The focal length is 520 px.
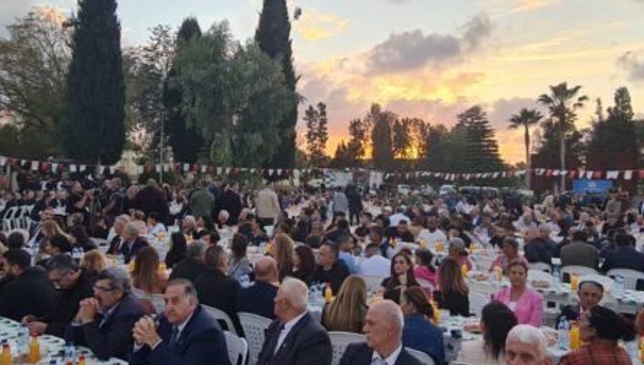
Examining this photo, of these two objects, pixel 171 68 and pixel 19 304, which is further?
pixel 171 68

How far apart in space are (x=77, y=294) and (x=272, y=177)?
31038 mm

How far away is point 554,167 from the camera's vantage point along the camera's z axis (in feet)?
172

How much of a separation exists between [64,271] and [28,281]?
1.82 feet

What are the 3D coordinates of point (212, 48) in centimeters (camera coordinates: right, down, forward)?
(-653, -798, 3097)

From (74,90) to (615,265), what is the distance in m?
27.7

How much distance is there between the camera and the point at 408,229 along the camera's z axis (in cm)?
995

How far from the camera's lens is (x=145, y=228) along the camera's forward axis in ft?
33.5

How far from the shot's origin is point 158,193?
12.7 metres

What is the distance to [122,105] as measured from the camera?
29322mm

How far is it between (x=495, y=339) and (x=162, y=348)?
2380mm

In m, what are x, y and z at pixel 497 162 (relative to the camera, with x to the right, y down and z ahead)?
(22.70, -2.56, 66.93)

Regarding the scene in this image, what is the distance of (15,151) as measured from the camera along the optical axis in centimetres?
3324

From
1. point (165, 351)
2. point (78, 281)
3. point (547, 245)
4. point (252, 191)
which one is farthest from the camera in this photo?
point (252, 191)

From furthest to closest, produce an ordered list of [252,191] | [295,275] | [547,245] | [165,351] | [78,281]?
[252,191], [547,245], [295,275], [78,281], [165,351]

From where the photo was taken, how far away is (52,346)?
169 inches

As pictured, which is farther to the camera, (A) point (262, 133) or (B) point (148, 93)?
(B) point (148, 93)

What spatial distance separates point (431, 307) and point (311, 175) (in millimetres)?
47603

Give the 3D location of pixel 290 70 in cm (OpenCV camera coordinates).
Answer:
(-235, -838, 3869)

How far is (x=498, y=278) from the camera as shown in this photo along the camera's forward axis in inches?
300

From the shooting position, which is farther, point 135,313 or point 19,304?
point 19,304

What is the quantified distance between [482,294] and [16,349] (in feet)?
16.9

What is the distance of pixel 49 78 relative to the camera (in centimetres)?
3328
